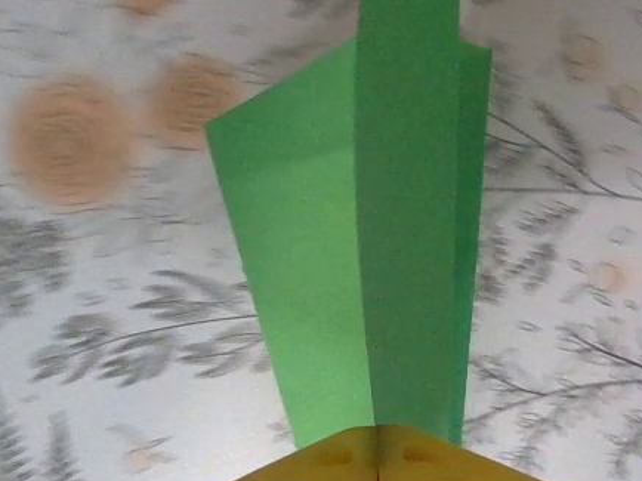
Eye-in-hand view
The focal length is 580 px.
I want to know how far point column 85, row 27 is from the camera.
Answer:
0.186 meters or so.
Say the depth of point column 114, row 450.
Answer:
I'd estimate 0.195 meters.
From point column 114, row 450, how far is point column 164, row 388?
Answer:
About 0.027 meters, straight-line.
Work out how far point column 58, row 117 is from point column 553, row 176.
Answer:
Straight line: 0.156 meters.
